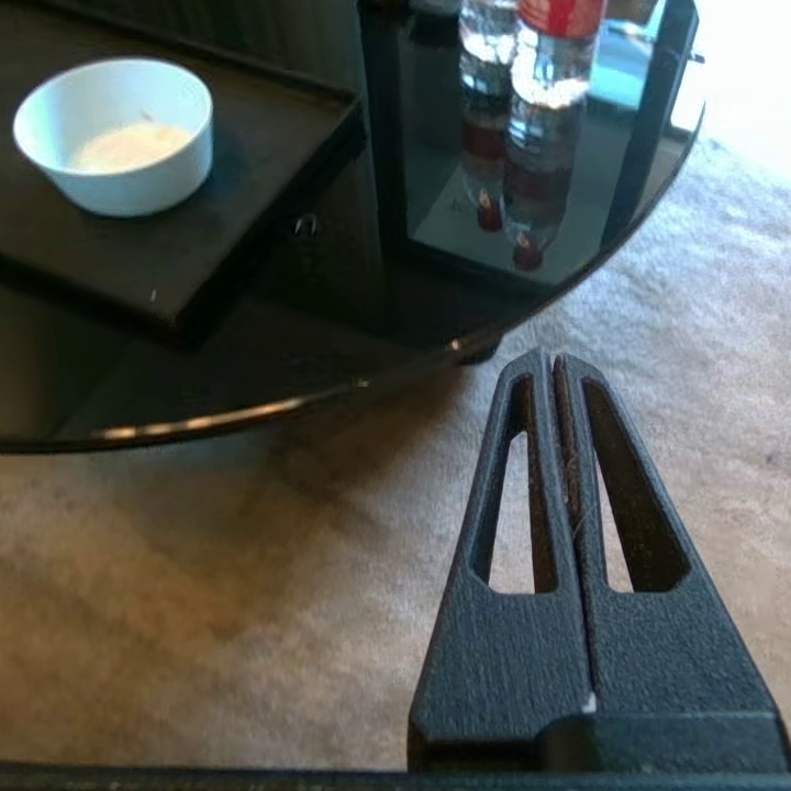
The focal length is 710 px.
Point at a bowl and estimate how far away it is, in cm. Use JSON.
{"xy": [111, 127], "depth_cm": 50.5}
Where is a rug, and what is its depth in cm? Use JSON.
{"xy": [155, 605], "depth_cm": 75.8}
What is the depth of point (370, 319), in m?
0.429
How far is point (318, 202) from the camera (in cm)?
48.6
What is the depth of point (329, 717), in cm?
70.7
